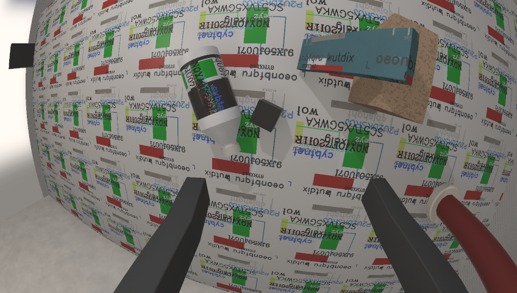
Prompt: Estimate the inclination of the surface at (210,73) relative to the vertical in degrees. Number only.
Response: 51

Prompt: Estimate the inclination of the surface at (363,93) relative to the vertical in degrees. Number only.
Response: 0

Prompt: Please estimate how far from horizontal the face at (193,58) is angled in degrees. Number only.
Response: 12

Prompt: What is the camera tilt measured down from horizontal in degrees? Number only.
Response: 71

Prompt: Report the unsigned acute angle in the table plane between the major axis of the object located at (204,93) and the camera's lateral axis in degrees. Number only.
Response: 70

